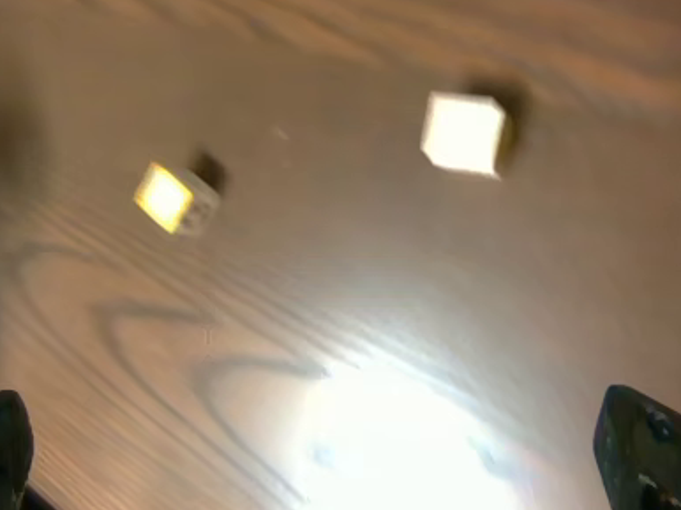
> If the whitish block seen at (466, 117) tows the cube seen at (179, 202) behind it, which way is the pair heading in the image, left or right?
right
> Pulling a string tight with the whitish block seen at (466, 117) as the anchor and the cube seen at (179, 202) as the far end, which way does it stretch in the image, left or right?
left
